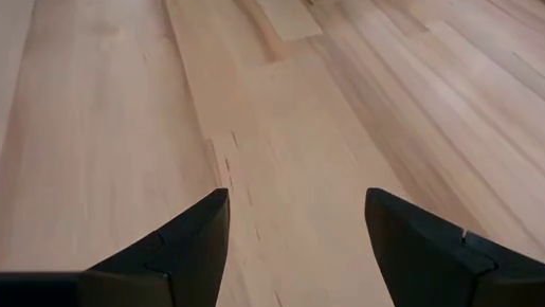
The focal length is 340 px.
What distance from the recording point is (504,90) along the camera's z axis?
0.887ft

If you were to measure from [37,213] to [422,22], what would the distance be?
1.166 feet

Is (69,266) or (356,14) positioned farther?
(356,14)

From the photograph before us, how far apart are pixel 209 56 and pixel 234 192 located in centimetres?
14.2

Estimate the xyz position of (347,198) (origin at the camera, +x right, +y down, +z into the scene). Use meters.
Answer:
(0.046, 0.028, 0.213)

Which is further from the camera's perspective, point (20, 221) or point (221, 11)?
point (221, 11)

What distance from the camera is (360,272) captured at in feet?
0.608

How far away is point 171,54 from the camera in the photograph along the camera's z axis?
303 millimetres

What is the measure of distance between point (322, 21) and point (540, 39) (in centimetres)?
20.0

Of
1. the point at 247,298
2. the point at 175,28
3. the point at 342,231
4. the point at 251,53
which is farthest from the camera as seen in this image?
the point at 175,28

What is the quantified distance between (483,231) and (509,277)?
166mm

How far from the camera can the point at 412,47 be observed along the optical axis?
307mm

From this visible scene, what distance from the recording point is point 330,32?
32.2 centimetres

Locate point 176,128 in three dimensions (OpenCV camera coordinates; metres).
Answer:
(-0.070, -0.018, 0.250)

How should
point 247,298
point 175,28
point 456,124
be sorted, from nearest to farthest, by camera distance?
point 247,298 → point 456,124 → point 175,28

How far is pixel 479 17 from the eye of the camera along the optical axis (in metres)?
0.334

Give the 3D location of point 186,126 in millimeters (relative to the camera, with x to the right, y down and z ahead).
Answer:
(-63, -20, 250)

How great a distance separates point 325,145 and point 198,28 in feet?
0.600

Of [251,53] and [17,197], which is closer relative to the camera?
[17,197]

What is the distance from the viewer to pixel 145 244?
0.223ft

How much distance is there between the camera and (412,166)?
0.745 feet

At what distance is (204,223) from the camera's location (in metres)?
0.078

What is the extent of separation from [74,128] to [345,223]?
20.4 centimetres
